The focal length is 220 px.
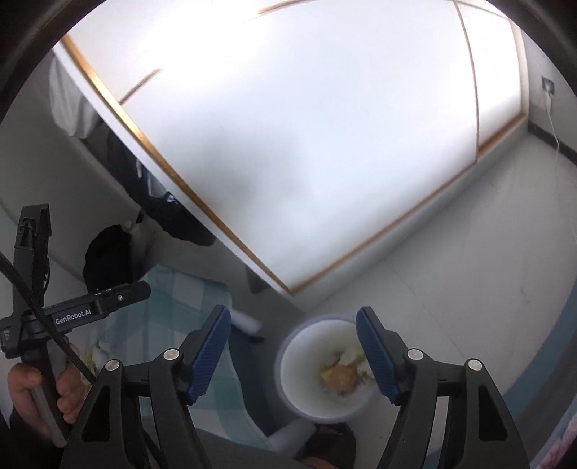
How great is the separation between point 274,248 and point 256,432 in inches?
14.41

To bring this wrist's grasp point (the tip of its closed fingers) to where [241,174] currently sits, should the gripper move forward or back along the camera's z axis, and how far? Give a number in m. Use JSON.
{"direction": "forward", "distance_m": 0.198}

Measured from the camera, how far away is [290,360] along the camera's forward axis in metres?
0.387

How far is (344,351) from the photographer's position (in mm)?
490

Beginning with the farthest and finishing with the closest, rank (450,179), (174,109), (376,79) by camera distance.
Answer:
(450,179) → (376,79) → (174,109)

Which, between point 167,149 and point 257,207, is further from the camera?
point 257,207

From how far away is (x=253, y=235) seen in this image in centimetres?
41.0

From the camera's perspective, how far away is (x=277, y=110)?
28.0 centimetres

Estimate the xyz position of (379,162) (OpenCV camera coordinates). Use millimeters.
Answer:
(174, -181, 407)

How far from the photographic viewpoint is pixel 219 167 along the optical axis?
0.307 m

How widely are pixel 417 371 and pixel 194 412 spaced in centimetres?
33.7

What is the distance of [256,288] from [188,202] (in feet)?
1.661

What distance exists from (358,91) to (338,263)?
1.306 ft

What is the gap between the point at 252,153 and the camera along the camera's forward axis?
12.27 inches

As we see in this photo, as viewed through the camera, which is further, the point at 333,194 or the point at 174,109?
the point at 333,194

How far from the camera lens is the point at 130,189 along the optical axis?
1.349 feet

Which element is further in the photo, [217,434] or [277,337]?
[277,337]

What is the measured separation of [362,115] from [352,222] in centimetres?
23.8

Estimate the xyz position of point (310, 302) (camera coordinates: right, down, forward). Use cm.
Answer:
(4.7, 14.6, 61.6)

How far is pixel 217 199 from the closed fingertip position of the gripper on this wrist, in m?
0.271

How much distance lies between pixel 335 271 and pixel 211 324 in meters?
0.494

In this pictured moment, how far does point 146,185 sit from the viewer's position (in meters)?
0.368

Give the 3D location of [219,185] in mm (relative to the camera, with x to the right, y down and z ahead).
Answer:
(-117, -102, 325)

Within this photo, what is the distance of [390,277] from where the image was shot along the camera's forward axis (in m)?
0.586

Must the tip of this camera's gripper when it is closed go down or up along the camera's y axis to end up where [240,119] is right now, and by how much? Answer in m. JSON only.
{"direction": "up", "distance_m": 0.223}

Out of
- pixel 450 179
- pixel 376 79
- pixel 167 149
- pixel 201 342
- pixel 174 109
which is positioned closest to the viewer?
pixel 201 342

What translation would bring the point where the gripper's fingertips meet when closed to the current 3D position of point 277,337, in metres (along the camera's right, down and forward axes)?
(-0.051, 0.225, 0.509)
